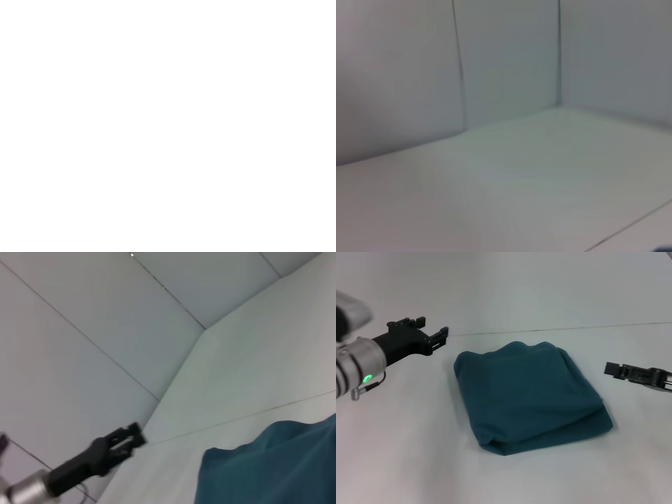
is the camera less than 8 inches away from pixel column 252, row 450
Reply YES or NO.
NO
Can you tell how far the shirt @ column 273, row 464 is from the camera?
Close to 17.4 inches.
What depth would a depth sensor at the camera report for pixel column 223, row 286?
Somewhere near 43.5 inches.
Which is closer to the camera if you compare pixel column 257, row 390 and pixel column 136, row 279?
The nearer one is pixel column 257, row 390.
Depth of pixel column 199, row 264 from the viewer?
I'd estimate 42.8 inches.
